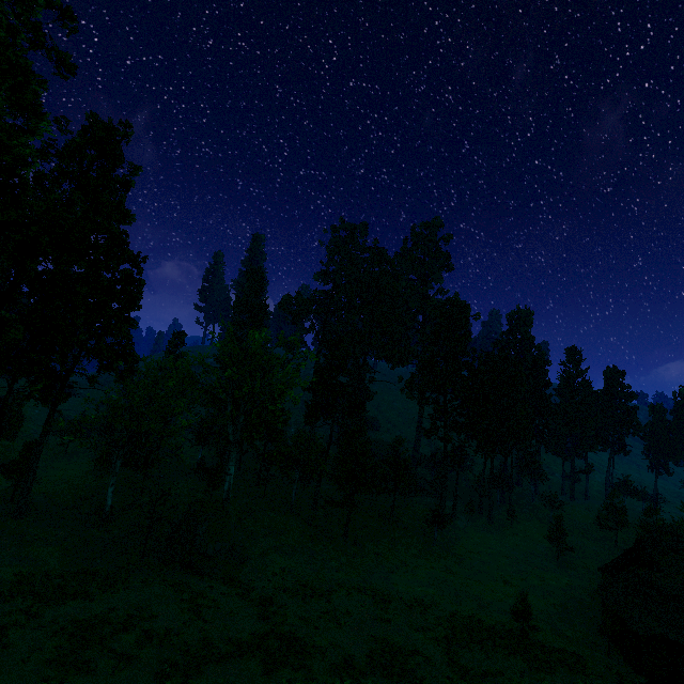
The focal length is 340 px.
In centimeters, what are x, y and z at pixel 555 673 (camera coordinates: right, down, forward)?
(1515, 2358, 2430)

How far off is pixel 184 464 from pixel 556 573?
59.5 m

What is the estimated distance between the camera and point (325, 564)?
118ft

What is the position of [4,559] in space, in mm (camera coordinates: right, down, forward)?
(-27113, 17488, 27500)

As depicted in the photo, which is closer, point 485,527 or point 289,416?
point 289,416

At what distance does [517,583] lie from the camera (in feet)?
125

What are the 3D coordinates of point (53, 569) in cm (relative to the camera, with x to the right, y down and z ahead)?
(-2332, 1839, 2769)

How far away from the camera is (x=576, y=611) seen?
34.0 metres

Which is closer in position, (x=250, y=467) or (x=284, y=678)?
(x=284, y=678)

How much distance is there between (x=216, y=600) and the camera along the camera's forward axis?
26094 mm

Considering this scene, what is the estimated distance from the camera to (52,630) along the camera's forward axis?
66.4 ft

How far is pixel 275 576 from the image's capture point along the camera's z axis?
3209 centimetres

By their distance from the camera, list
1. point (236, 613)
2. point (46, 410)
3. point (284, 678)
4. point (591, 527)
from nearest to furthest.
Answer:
1. point (284, 678)
2. point (236, 613)
3. point (591, 527)
4. point (46, 410)

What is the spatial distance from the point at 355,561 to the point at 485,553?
791 inches

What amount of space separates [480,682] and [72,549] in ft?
112

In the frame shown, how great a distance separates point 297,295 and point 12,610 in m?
55.8

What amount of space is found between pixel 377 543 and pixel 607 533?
4782 centimetres

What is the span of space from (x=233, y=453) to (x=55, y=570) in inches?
666

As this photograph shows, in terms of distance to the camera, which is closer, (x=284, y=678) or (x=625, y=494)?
(x=284, y=678)

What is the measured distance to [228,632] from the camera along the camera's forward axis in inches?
898

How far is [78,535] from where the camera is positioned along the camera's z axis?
1271 inches

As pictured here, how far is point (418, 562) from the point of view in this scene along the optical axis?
133ft

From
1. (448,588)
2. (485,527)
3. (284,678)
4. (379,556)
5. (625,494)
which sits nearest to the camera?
(284,678)
